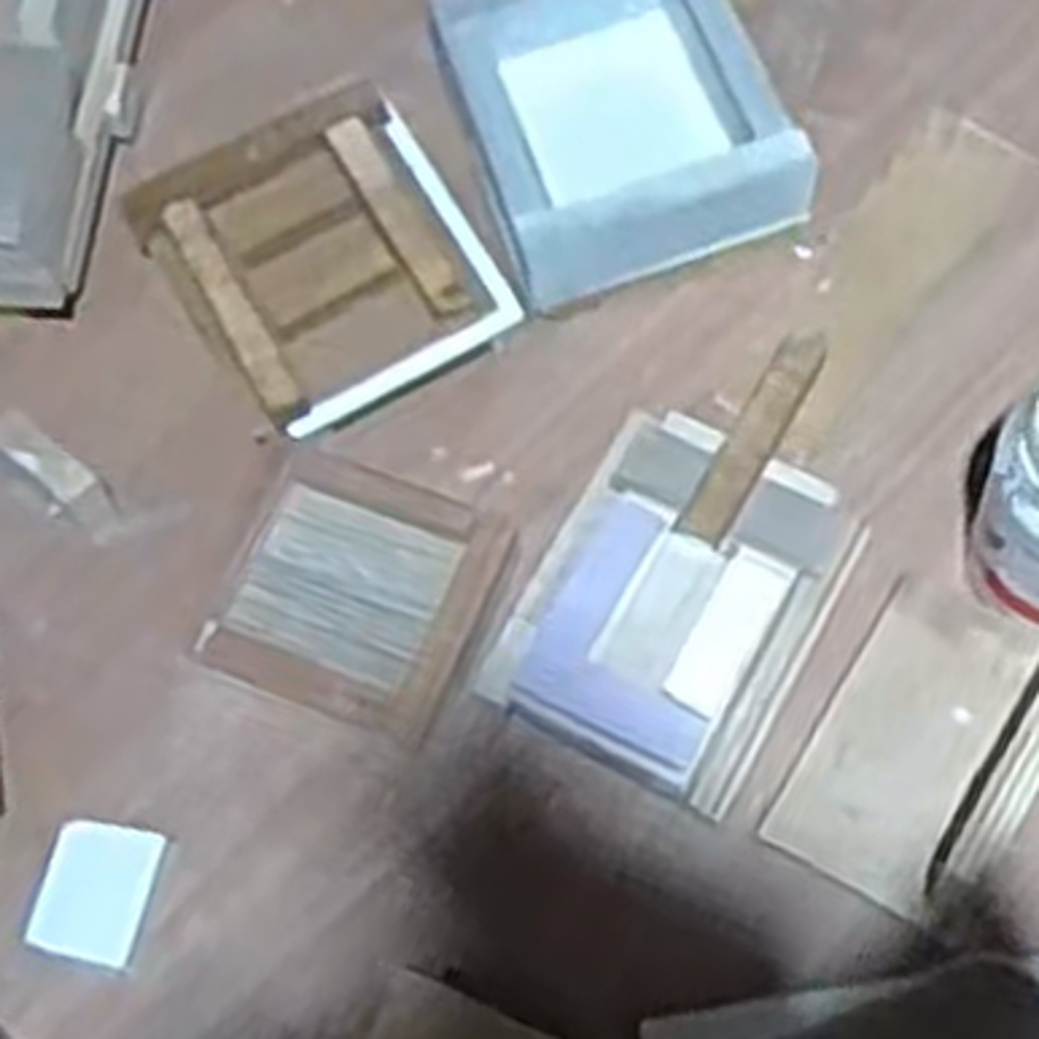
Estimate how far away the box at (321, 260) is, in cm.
83.7
